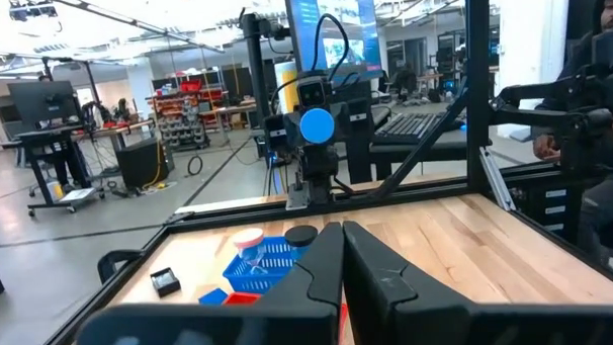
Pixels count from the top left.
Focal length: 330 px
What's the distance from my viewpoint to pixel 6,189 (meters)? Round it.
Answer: 4.8
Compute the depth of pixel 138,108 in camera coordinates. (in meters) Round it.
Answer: 5.0
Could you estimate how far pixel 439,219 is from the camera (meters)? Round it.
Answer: 0.6
